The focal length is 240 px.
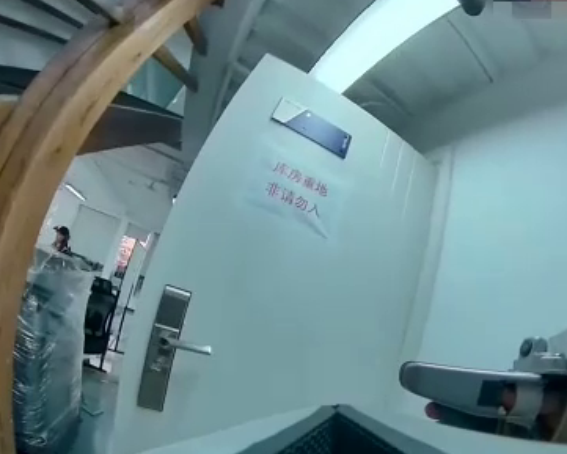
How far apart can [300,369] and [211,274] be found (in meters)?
0.381

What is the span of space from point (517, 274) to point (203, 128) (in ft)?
7.188

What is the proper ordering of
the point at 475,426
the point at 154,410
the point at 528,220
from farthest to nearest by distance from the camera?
the point at 528,220
the point at 154,410
the point at 475,426

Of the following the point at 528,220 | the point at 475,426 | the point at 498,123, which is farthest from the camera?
the point at 498,123

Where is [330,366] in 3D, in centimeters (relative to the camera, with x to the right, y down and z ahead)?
(13.9, 43.2, 63.9)

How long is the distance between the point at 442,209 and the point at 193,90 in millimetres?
1706

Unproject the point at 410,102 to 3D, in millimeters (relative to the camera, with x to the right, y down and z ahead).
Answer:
(742, -816, 1342)

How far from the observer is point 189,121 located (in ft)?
6.333

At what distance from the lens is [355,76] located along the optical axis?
105.5 cm

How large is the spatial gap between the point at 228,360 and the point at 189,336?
122mm

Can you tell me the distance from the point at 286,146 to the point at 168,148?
2.184 meters

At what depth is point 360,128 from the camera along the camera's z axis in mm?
905

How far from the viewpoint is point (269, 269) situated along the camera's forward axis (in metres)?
0.667

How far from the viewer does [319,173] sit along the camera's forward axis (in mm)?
794

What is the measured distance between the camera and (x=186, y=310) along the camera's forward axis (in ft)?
1.894

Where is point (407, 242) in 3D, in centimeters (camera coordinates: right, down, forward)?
(47.8, 4.4, 84.7)

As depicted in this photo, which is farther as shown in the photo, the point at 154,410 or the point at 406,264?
the point at 406,264

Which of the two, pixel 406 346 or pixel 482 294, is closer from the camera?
pixel 482 294

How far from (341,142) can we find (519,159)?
69.4cm

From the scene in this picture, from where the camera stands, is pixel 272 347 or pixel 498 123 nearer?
pixel 272 347

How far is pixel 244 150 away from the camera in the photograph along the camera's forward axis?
28.96 inches

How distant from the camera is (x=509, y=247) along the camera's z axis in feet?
1.884

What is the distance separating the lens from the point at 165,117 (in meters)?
1.606
